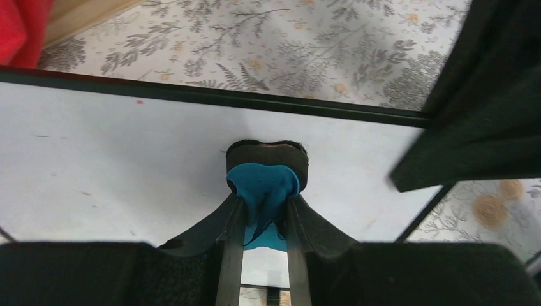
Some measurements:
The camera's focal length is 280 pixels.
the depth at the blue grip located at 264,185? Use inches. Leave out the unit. 4.6
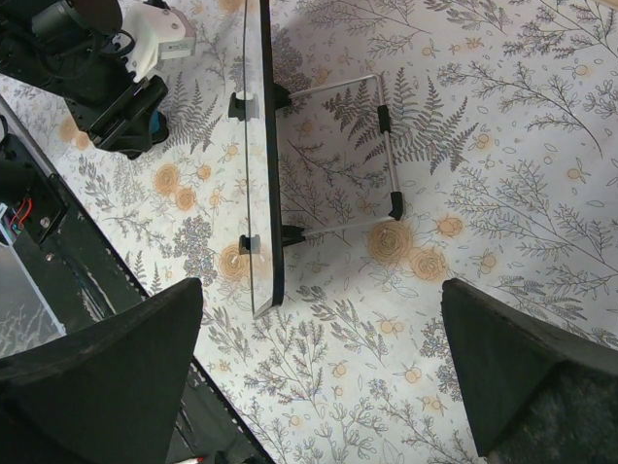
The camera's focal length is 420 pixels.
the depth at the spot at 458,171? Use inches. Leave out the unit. 14.7
